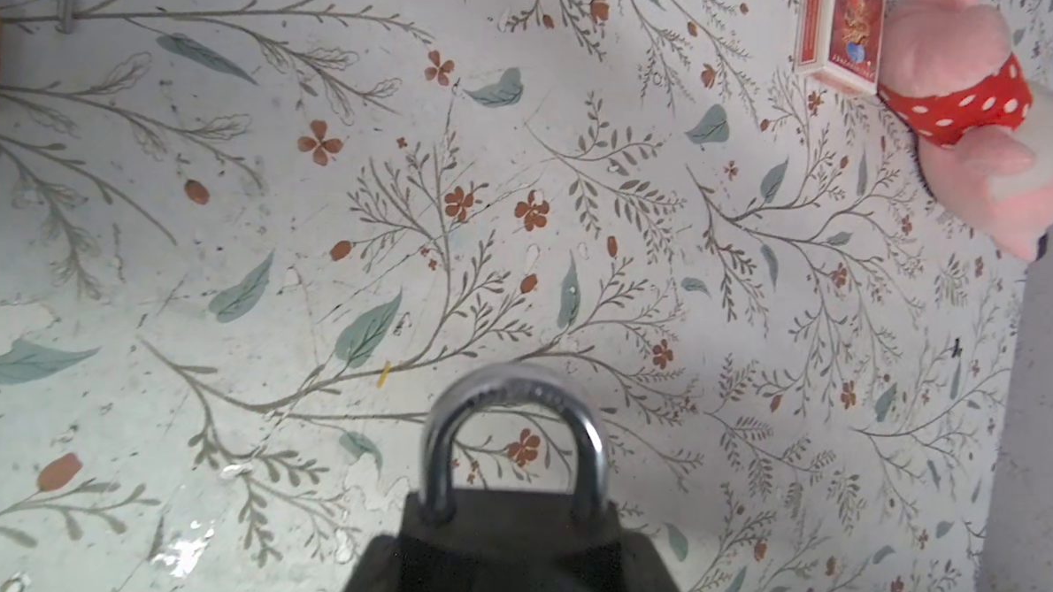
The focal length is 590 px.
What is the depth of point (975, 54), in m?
0.330
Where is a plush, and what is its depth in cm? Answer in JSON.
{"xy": [1010, 149], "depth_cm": 35.9}
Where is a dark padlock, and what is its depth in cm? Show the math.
Position in the image: (508, 580)
Edge pixels: (402, 527), (619, 541)
Apparent size = sqrt((619 - 402)^2 + (541 - 527)^2) = 217 px
Physical size: about 3.0 cm
Depth = focal length * physical size / apparent size = 590 * 3.0 / 217 = 8.2 cm
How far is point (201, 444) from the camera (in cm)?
19.2
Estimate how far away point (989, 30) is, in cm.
32.8
